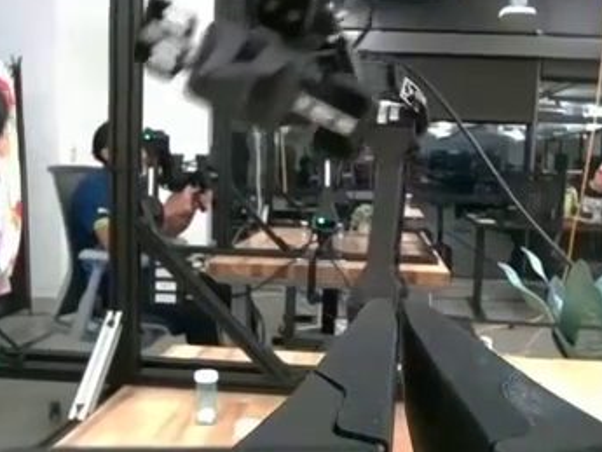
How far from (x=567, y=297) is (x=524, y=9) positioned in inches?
152.33

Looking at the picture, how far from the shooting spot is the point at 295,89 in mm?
399

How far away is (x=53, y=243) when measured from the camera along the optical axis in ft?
12.635

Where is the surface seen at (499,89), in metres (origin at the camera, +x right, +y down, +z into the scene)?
(1.474, -1.007, 4.119)

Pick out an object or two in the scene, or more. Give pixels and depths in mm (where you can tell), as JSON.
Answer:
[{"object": "seated person", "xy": [96, 205]}, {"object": "potted plant", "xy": [576, 306], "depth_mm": 577}]

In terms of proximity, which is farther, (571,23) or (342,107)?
(571,23)

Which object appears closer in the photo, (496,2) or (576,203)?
(576,203)

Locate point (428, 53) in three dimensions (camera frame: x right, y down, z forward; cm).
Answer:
(94.9, -128.0, 418.3)

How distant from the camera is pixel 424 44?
4179 millimetres

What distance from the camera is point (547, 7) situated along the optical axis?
13.203 ft

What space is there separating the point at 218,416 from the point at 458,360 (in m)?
0.684

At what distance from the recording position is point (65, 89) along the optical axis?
381.1cm

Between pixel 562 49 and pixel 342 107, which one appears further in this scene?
pixel 562 49

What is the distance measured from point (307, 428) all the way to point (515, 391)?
0.086 ft

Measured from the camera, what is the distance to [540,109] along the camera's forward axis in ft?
13.407

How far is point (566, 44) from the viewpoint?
4015 mm

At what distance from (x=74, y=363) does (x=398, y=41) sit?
386.0 centimetres

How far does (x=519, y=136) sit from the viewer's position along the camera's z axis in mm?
4123
